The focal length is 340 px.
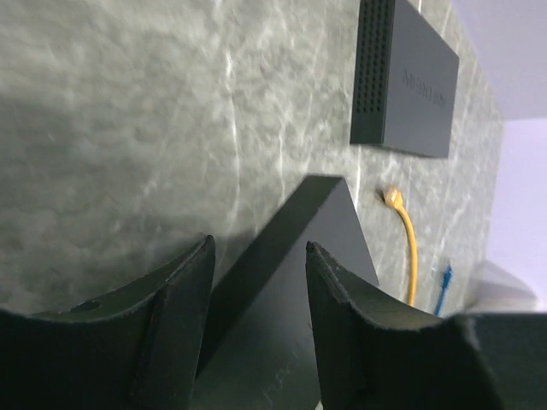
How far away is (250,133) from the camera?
0.543 ft

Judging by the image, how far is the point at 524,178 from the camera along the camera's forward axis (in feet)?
2.364

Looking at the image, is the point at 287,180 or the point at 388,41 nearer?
the point at 287,180

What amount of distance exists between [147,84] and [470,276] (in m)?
0.681

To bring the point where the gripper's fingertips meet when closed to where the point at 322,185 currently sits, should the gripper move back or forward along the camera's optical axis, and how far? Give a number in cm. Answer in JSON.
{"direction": "forward", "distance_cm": 4.0}

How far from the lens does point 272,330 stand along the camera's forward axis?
15.7cm

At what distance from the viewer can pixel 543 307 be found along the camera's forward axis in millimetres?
676

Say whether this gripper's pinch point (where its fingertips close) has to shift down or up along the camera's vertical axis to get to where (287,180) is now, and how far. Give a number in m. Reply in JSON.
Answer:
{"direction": "up", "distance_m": 0.033}

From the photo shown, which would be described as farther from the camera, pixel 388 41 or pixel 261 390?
pixel 388 41

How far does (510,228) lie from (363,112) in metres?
0.691

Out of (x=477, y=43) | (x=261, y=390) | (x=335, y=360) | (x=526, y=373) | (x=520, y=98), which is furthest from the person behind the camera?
(x=520, y=98)

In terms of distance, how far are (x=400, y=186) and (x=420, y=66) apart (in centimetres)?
10.9

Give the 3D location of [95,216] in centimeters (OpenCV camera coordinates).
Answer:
(-6.1, 0.3, 11.5)

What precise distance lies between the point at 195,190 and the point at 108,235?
0.132 feet

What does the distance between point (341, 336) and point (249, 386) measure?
0.309ft

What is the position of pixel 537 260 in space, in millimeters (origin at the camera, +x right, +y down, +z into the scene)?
(558, 113, 697)

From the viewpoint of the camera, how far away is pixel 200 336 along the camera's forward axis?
4.86 inches

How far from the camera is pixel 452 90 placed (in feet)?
1.049

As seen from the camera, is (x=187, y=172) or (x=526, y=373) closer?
(x=526, y=373)

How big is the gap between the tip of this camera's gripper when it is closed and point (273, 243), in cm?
2.0

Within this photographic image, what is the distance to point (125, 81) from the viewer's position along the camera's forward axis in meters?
0.118

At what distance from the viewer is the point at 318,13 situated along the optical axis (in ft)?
0.636

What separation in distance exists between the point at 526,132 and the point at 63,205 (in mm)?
894

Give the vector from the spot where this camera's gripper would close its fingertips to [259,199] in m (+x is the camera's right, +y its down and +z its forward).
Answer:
(-0.001, -0.022, 0.027)

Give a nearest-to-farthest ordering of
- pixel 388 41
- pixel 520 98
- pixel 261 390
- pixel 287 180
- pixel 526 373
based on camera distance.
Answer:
1. pixel 526 373
2. pixel 261 390
3. pixel 287 180
4. pixel 388 41
5. pixel 520 98

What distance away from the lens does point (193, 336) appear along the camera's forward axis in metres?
0.113

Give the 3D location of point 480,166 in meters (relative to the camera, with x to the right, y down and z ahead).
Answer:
(0.369, -0.073, 0.587)
